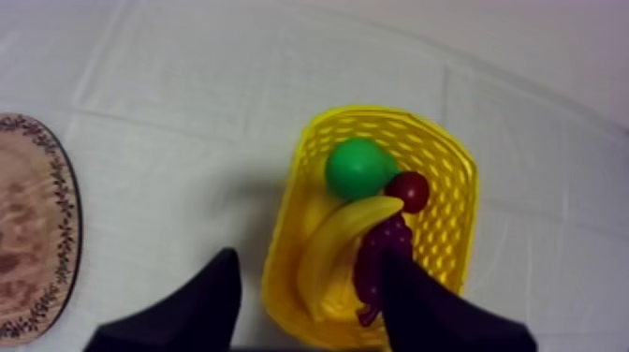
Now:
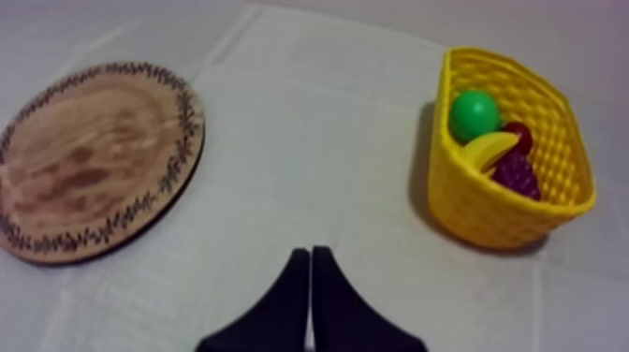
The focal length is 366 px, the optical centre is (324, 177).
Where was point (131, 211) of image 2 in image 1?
[44, 301]
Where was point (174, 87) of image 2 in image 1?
[47, 151]
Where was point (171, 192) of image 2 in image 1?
[67, 282]
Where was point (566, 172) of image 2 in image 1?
[447, 263]
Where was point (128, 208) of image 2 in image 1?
[41, 298]
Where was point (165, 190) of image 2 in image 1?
[62, 281]
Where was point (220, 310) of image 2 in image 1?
out of view
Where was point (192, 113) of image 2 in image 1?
[66, 188]
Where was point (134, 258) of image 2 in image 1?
[59, 338]
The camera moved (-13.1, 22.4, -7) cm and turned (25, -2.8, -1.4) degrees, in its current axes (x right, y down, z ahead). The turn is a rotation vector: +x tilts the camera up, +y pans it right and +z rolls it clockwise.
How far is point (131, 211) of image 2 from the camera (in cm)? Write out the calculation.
Same point in image 1: (44, 301)
Lens distortion: too large to triangulate
Estimated depth ≈ 30.9 cm
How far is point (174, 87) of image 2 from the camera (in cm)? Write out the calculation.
Same point in image 1: (47, 151)
Lens distortion: too large to triangulate
Estimated depth ≈ 41.4 cm
